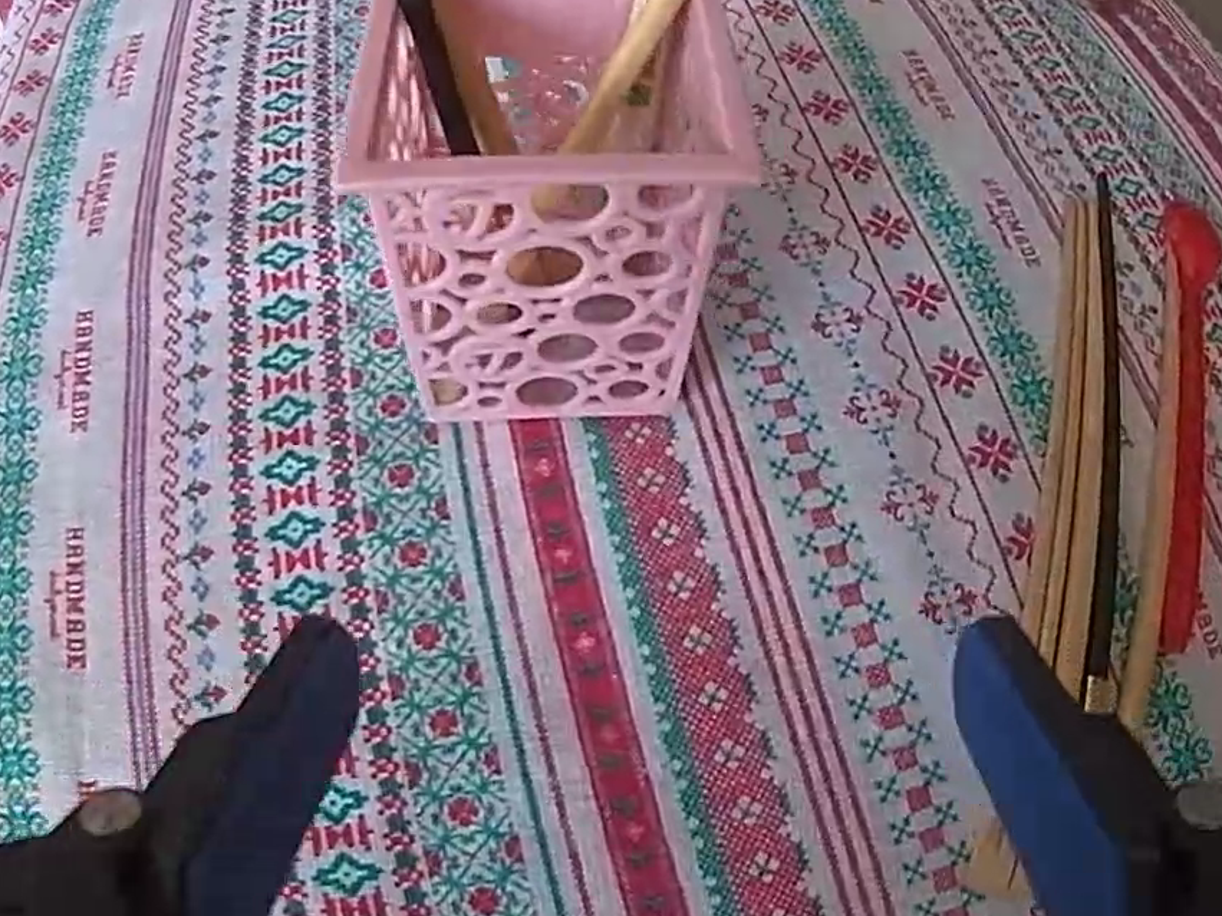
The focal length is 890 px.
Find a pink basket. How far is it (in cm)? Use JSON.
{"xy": [544, 282], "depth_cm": 18.6}
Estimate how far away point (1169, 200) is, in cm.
30.4
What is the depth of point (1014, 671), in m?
0.10
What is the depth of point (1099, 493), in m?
0.23
